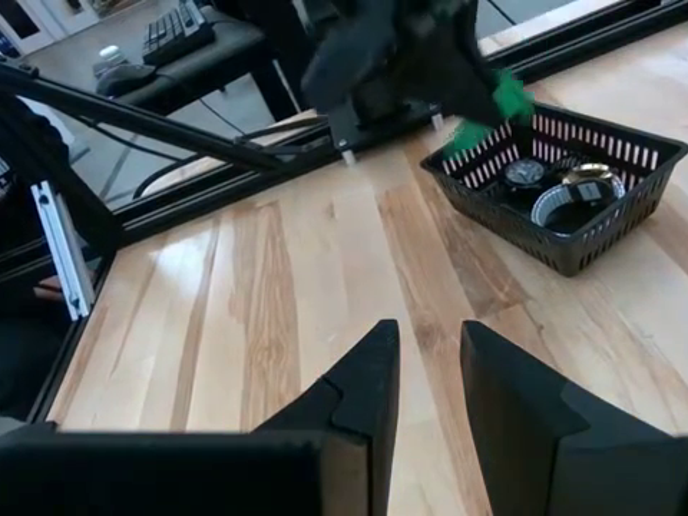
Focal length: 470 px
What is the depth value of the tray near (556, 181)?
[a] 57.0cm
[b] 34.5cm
b
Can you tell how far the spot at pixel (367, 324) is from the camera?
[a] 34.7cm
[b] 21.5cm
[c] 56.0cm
a
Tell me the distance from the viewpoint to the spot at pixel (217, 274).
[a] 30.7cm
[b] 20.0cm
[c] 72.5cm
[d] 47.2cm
d
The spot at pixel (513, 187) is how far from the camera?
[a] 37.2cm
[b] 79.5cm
a
